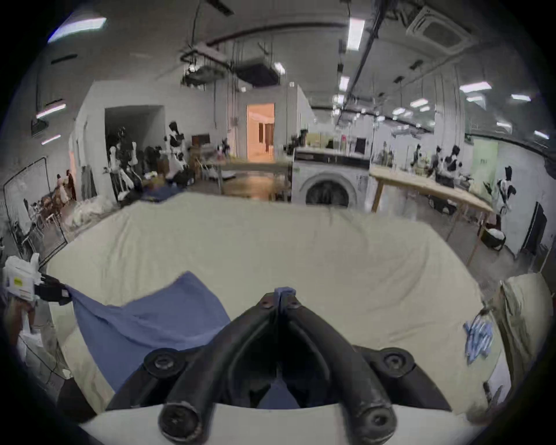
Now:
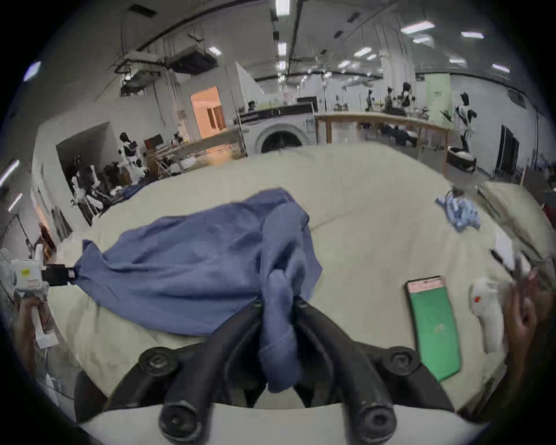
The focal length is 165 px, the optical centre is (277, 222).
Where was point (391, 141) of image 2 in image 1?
[429, 204]
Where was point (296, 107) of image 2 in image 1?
[353, 160]
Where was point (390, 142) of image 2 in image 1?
[428, 205]
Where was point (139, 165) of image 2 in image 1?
[180, 158]
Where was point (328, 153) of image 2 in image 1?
[379, 233]
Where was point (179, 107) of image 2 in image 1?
[233, 114]
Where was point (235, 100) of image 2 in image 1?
[289, 124]
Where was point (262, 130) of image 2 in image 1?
[313, 174]
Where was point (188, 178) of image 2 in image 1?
[226, 209]
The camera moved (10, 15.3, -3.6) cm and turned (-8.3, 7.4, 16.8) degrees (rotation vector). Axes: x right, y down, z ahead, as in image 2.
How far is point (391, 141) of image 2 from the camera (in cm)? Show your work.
In image 1: (429, 204)
Lens distortion: too large to triangulate
Depth by eye ≈ 309.2 cm
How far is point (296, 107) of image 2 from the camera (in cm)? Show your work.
In image 1: (353, 160)
Lens distortion: too large to triangulate
Depth by eye ≈ 105.3 cm
